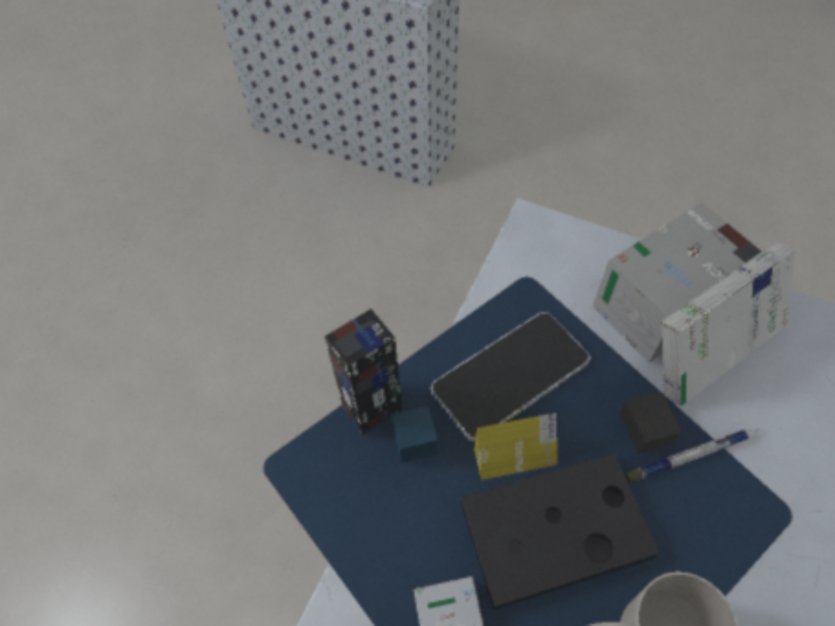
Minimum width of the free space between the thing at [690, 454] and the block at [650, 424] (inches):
0.5 in
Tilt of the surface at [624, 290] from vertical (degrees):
1 deg
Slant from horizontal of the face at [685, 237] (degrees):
0 deg
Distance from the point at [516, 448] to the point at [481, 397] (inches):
2.7 in
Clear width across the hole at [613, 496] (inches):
0.8 in
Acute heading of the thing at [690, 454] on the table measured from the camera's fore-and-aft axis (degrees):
73 deg
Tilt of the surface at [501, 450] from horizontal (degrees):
60 deg
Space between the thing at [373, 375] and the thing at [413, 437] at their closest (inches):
0.5 in
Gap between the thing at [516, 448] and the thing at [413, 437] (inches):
1.4 in
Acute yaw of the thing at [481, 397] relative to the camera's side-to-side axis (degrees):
35 deg
